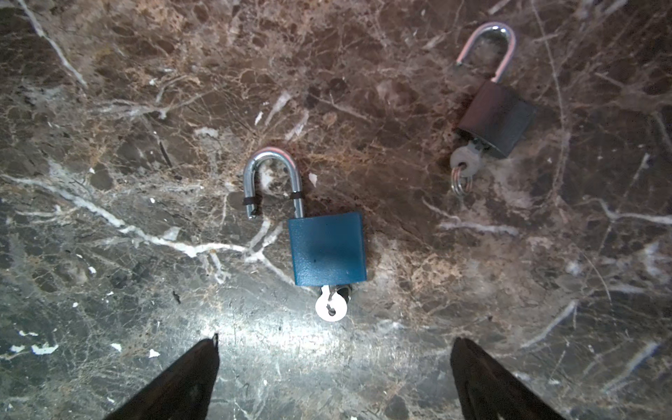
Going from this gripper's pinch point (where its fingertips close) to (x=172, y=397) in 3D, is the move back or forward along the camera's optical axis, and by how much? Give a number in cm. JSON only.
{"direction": "back", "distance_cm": 2.6}

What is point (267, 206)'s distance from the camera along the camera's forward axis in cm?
15.4

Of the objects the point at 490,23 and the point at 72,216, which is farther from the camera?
the point at 72,216

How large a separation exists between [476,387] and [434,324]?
0.08 metres

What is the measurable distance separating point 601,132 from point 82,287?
349 millimetres

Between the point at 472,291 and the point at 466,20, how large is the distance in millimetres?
152

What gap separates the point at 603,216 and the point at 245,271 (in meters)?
0.22

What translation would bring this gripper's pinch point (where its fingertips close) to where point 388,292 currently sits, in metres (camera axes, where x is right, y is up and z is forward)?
(0.037, 0.005, 0.059)

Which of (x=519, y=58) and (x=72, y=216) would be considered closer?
(x=519, y=58)

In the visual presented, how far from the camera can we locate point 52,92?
0.514 ft

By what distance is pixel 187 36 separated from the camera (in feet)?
0.48

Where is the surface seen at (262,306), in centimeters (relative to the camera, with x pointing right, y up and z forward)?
(-4.8, -5.7, 16.0)

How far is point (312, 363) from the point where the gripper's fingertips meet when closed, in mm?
81

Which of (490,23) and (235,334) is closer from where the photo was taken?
(490,23)

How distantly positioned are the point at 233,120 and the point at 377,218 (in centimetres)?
10.9

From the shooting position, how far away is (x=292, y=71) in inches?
5.73

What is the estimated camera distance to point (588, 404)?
0.15 m

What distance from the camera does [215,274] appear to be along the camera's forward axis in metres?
0.16

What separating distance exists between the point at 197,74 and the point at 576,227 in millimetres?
250

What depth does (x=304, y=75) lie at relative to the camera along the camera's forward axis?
145mm

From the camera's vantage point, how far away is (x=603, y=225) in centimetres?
14.1

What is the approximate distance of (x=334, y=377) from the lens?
161 mm

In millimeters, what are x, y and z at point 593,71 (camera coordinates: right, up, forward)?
(148, 78, 134)

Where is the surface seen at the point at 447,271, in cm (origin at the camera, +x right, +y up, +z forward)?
(7.3, -3.2, 15.0)

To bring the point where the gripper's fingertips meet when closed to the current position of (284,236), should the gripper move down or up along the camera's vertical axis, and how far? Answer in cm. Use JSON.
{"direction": "up", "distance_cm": 3.9}
